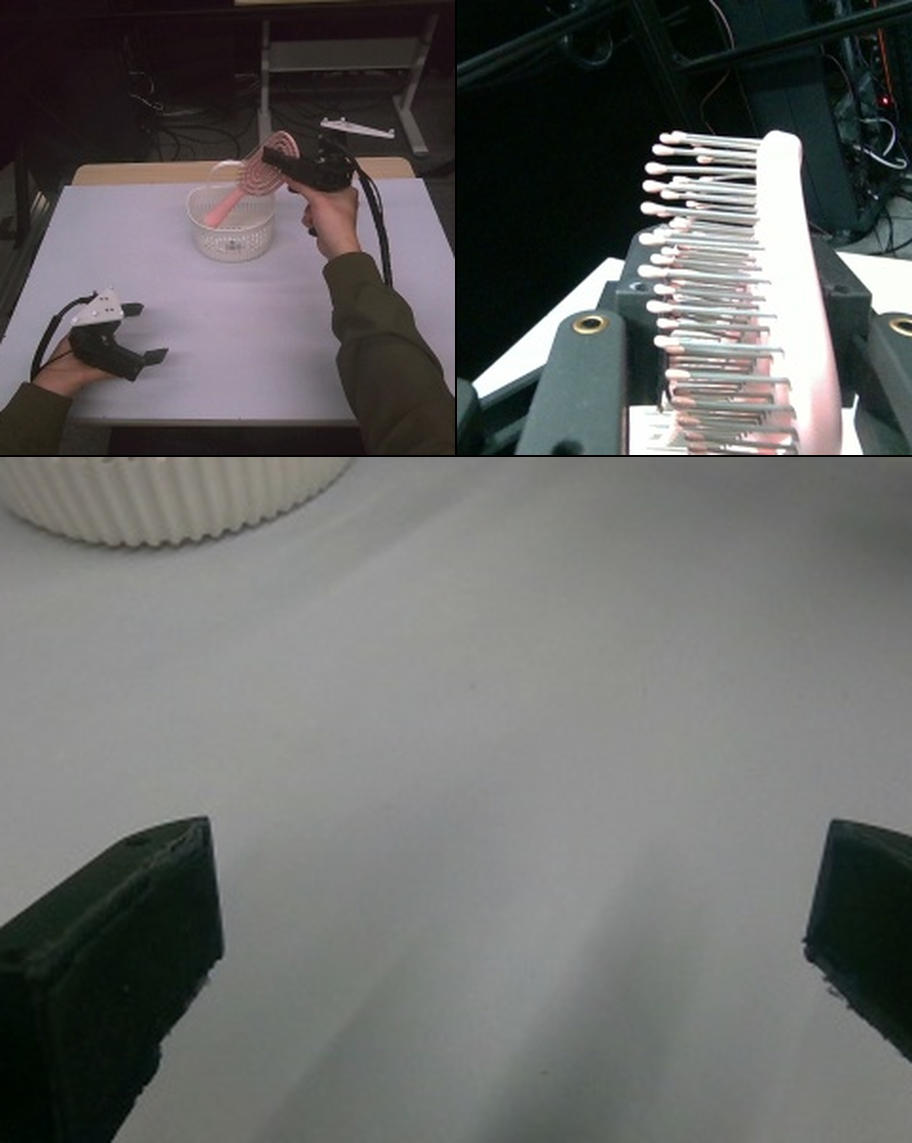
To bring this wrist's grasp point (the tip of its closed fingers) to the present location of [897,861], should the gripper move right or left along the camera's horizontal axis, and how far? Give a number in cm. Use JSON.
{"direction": "right", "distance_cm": 4.5}

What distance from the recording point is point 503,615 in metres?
0.215

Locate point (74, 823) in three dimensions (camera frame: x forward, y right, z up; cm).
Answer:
(15.4, -9.5, -0.6)

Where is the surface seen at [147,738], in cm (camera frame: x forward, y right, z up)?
(17.1, -8.6, 1.7)

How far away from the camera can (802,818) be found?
0.561ft

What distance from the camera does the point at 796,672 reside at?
0.683ft

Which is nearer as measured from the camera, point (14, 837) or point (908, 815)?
point (14, 837)

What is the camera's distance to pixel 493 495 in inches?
10.34

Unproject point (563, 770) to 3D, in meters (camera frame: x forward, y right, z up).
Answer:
(0.176, 0.030, 0.008)

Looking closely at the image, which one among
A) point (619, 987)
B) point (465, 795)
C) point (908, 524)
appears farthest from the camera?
point (908, 524)

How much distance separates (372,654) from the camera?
198 mm

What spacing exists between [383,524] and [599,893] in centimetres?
17.2

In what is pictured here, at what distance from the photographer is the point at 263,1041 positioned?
12.7 centimetres

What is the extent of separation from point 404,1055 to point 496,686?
0.370 feet

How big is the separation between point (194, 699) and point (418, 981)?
0.352ft

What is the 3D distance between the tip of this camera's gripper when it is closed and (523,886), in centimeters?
4.2

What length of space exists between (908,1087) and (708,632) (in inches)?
5.85

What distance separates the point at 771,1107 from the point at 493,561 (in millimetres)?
194

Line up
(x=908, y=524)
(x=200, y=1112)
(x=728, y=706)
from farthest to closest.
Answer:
(x=908, y=524)
(x=728, y=706)
(x=200, y=1112)

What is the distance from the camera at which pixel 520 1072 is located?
0.415ft

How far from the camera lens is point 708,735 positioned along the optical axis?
187 millimetres

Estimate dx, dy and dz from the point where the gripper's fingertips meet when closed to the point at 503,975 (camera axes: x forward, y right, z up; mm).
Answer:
(25, 0, -32)

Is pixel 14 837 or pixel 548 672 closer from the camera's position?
pixel 14 837

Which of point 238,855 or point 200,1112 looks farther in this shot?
point 238,855

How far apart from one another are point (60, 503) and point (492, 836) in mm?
181

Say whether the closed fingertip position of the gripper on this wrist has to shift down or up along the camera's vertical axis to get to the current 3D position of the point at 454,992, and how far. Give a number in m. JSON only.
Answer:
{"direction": "down", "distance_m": 0.035}

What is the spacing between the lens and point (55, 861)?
147 mm
